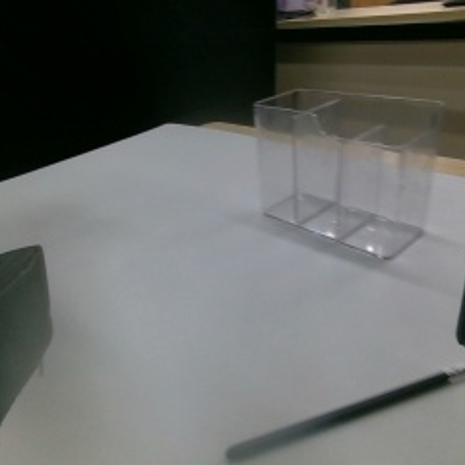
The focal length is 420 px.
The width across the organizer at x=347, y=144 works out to 13.1 centimetres.
